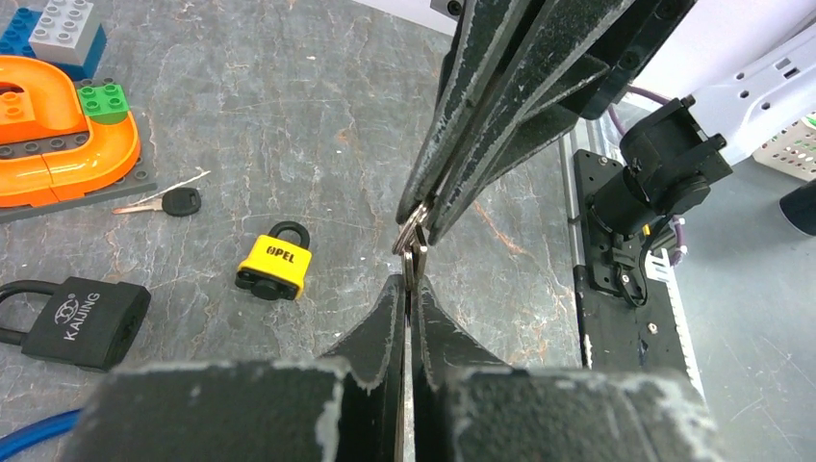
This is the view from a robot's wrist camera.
Q1. Which way, left or right, is the correct direction to pan the camera to centre the yellow-and-black padlock?
A1. left

Q2. Suppose the yellow-and-black padlock gets nudged to the right in the picture; would it end up more centred?
A2. yes

Q3. If someone looks at this photo as it is, which side, left or right, should they search for the small key at column 179, row 202?
A3. left

Q4. Sorting detections by x ascending, would the small key at column 179, row 202 come after or before an object sitting exactly at the image centre?
A4. before

